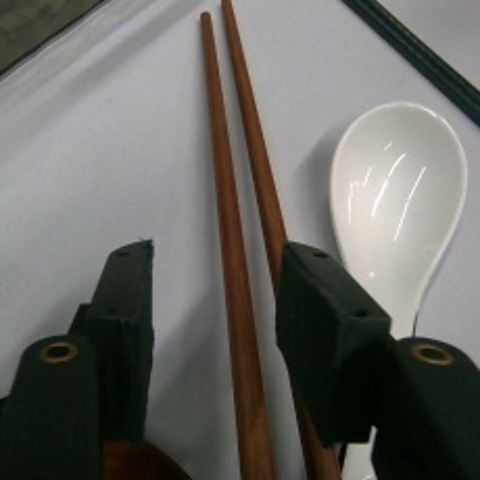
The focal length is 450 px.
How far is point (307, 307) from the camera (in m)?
0.08
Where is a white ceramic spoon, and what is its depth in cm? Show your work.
Pixel: (399, 161)
Endpoints: (333, 192), (449, 238)
Size in the image = sqrt((449 - 333)^2 + (238 - 192)^2) = 125 px
Actual size: about 3.8 cm
Distance = focal length * actual size / size in the image = 450 * 3.8 / 125 = 13.7 cm
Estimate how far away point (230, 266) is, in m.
0.14
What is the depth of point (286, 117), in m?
0.17
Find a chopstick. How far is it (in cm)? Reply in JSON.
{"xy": [322, 466], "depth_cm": 8.5}
